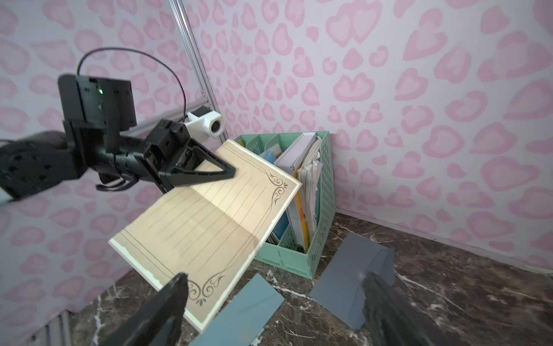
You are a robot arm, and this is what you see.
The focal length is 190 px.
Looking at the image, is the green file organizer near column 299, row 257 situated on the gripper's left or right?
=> Right.
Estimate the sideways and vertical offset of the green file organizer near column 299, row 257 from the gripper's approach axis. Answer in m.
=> Right 0.059 m, down 0.297 m.
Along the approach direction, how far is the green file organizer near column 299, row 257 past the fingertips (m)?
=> 0.278 m.
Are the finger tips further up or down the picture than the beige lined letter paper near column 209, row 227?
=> Down.
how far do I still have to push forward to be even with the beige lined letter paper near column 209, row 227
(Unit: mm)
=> 115 mm.
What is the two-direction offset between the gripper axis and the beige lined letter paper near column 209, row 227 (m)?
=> Left 0.078 m, down 0.068 m.
